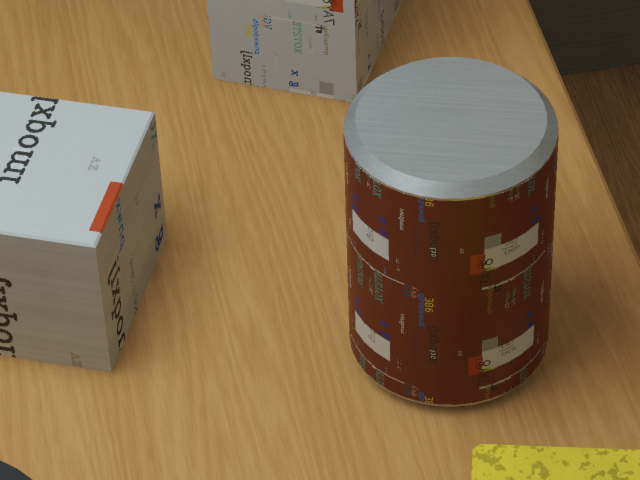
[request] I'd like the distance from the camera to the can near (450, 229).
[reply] 82.8 centimeters, roughly.
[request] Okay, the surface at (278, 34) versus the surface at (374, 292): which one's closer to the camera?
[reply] The surface at (374, 292) is closer to the camera.
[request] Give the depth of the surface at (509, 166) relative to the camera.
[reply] It's roughly 82.4 centimeters from the lens.
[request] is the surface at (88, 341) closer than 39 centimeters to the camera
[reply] No.
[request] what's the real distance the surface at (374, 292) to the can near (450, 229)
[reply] About 5.0 centimeters, straight-line.
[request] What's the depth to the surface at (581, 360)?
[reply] I'd estimate 90.9 centimeters.
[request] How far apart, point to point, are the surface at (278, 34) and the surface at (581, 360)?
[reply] Around 19.7 centimeters, point to point.
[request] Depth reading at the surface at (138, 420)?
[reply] Estimated at 89.4 centimeters.
